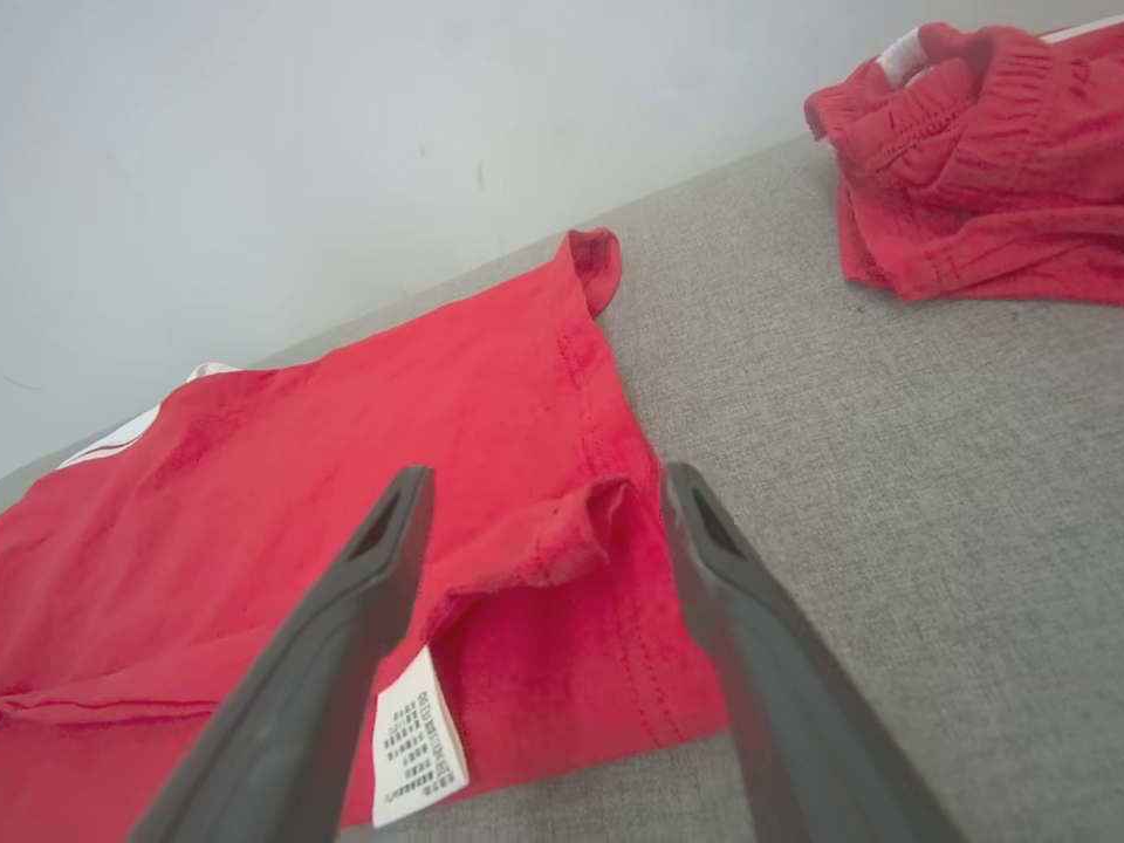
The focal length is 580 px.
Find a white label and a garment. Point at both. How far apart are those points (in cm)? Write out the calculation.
White label: at (417, 747), depth: about 12.8 cm
Garment: at (1083, 168), depth: about 13.4 cm
Difference in the image plane: about 20.8 cm
Depth difference = 13.4 - 12.8 = 0.6 cm
Distance = sqrt(difference in the image plane^2 + depth difference^2) = sqrt(20.8^2 + 0.6^2) = 20.8 cm
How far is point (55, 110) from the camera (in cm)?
39.8
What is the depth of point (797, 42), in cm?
37.7
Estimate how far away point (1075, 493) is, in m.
0.122
